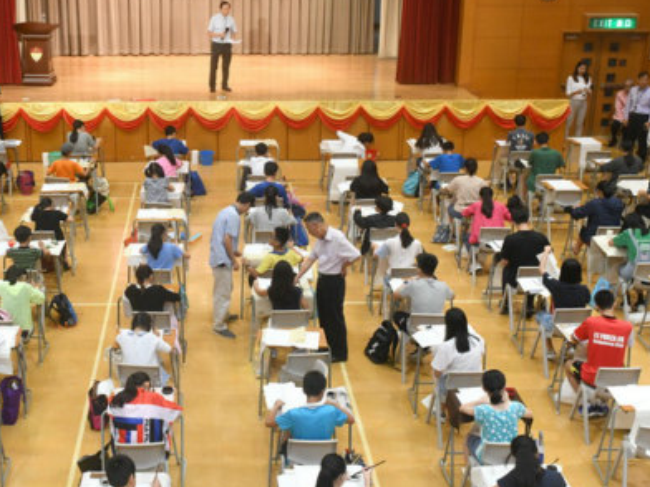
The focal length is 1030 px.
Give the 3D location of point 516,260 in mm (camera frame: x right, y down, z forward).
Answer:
(2238, 192, 12538)

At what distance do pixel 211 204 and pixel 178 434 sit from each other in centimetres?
721

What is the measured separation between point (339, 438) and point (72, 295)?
4.62 m

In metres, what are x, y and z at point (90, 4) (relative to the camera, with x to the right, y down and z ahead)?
(-6.10, -6.24, 26.15)

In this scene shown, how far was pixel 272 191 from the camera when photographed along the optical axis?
42.8 ft

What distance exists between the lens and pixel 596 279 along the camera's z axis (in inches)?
543

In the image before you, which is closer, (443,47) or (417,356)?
(417,356)

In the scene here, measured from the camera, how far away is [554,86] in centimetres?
2155

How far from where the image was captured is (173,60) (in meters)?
26.1

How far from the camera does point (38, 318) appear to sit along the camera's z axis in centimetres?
1210

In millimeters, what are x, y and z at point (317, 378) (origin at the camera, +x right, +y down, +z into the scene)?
(-69, 1086, 8480)

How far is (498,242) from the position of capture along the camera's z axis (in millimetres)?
13294

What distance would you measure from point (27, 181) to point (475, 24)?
31.1 ft

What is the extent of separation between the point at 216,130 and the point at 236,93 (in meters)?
2.44

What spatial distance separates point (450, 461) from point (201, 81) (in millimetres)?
14720

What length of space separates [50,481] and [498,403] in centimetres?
410

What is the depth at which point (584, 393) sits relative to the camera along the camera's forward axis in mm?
10349

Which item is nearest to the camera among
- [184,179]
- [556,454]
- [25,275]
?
[556,454]

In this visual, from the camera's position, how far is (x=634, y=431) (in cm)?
932

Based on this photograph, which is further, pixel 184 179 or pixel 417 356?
pixel 184 179

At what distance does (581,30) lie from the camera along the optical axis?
2113 centimetres

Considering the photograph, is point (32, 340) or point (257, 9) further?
point (257, 9)

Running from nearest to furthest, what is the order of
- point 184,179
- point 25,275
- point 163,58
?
point 25,275 → point 184,179 → point 163,58
